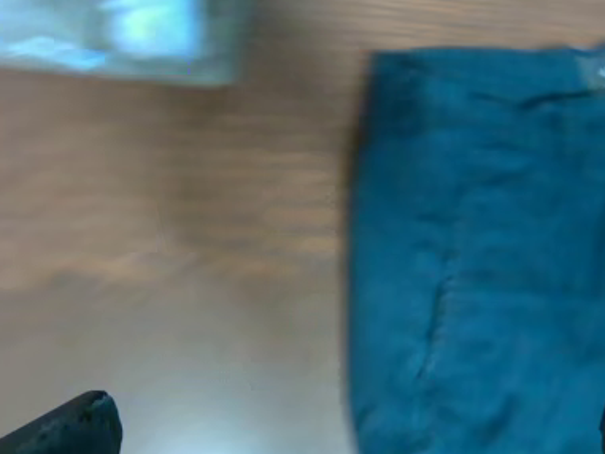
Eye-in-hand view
Figure out whether the surface at (513, 50) or the surface at (62, 242) is nearer the camera. Reply in plain English.
=> The surface at (62, 242), I think.
Range to the surface at (545, 218) (millimeters)? Reply in plain English.
=> That's 309 mm.
Compute the norm of the vector from the surface at (259, 218) to the surface at (545, 218). In millimeters, please. Reply in plain English.
=> approx 176 mm
If I'm looking through this camera, how far away is the surface at (259, 218) (millimeters)? Reply in plain English.
=> Approximately 297 mm.
Give the 3D distance separating the surface at (366, 388) and the surface at (7, 229). In millimeters, please. Reply in plain English.
=> Estimated: 207 mm.
Quick one: depth of the surface at (359, 24) (millimeters)? Reply in plain English.
=> 321 mm.
